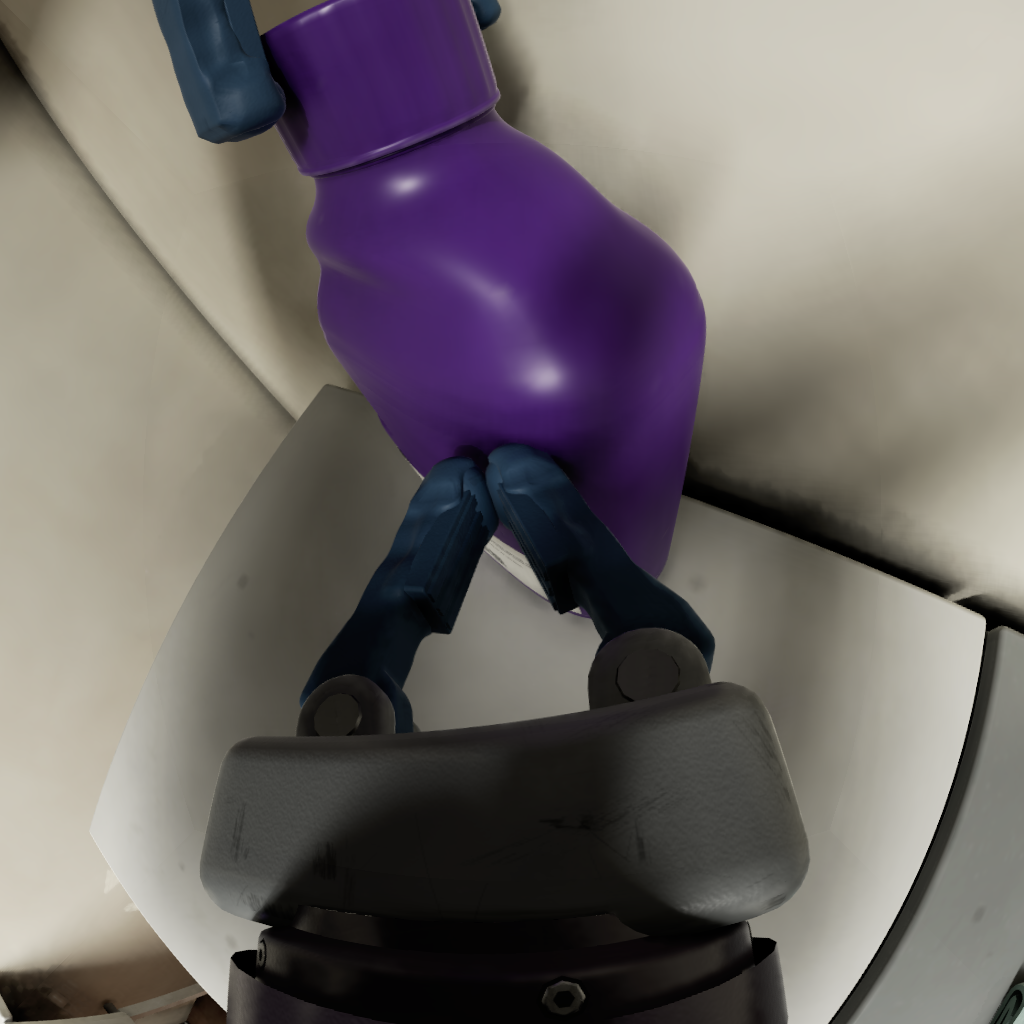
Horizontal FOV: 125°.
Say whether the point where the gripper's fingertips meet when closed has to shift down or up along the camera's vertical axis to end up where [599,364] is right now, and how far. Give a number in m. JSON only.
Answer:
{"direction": "up", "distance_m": 0.024}

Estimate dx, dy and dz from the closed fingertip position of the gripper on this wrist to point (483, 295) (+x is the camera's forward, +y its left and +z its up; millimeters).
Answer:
(-28, 1, 39)

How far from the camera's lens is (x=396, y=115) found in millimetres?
72

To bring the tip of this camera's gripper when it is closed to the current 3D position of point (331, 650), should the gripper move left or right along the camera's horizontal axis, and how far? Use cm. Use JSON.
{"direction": "left", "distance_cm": 3.0}

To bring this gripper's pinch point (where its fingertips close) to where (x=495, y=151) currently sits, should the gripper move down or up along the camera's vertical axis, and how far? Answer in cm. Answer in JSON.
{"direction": "up", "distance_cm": 8.0}

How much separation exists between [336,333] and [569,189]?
0.264 ft

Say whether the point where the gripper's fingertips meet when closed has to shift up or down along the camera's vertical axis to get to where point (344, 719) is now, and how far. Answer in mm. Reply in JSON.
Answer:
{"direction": "down", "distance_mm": 42}

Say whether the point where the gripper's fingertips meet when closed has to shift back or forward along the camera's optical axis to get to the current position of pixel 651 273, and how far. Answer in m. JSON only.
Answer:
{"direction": "back", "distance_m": 0.023}

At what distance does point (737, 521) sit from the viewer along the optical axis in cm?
27.8

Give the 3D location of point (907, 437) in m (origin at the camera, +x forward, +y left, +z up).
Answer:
(0.183, -0.207, 0.039)

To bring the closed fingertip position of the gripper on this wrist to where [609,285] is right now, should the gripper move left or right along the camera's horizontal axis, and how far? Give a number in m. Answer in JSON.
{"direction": "right", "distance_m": 0.027}

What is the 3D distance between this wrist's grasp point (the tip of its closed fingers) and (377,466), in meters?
0.261

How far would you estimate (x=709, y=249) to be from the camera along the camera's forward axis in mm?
167

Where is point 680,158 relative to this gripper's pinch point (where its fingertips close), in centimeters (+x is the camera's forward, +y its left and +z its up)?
(1.3, -6.9, 12.7)

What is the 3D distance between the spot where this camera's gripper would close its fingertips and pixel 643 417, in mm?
42

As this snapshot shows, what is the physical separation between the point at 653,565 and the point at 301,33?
9.48 inches

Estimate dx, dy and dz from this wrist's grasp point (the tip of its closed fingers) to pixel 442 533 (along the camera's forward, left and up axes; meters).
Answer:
(-0.023, 0.010, -0.012)

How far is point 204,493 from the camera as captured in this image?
611 mm

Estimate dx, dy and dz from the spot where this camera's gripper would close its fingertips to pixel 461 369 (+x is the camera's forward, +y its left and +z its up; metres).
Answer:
(-0.020, 0.006, 0.024)
